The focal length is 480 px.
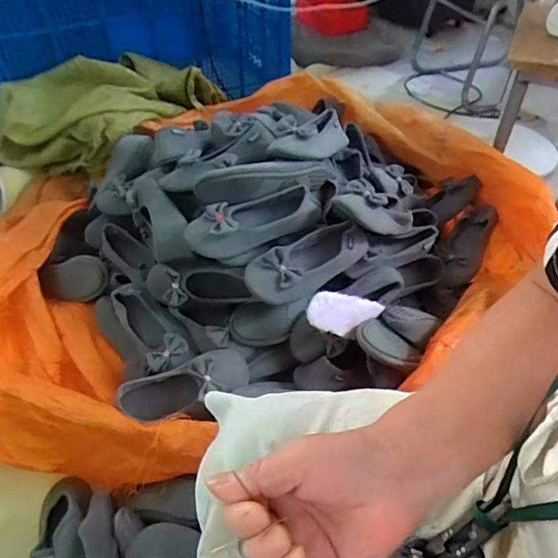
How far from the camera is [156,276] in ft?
2.869

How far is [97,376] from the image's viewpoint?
91.9cm

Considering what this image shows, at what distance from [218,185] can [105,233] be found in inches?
15.23

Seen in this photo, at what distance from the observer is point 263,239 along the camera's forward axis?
822 millimetres

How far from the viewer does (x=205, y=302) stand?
875 millimetres

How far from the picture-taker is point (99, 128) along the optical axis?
4.432ft

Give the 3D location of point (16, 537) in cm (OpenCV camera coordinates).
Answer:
(-43.8, 43.1, 79.8)

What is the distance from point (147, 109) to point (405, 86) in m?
1.071

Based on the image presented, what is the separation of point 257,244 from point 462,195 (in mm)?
548

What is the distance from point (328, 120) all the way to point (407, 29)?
1.784m

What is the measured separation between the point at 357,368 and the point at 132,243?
554 millimetres

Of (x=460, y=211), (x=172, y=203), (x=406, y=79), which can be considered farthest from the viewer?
(x=406, y=79)

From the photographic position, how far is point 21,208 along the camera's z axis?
1.390 meters

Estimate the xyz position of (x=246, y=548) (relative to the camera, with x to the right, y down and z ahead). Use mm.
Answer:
(-18, 149, 264)

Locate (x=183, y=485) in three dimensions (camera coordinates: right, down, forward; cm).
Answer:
(-14.1, 30.4, 70.3)

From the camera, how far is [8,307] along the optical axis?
1.007 metres

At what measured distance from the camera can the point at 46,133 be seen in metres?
1.599

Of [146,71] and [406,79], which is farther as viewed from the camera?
[406,79]

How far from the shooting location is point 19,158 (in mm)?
1521

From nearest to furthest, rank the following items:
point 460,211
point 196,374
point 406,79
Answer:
point 196,374
point 460,211
point 406,79

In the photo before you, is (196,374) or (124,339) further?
(124,339)

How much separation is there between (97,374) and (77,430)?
0.597 feet
